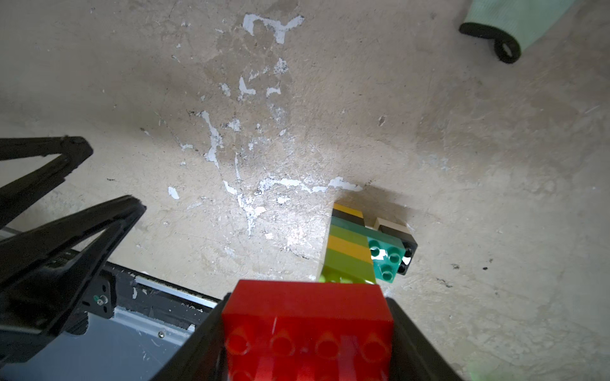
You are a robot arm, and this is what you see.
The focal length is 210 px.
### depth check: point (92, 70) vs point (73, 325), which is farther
Point (73, 325)

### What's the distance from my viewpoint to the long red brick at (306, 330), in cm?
~7.6 cm

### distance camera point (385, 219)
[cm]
~23.0 cm

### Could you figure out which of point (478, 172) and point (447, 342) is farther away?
Point (447, 342)

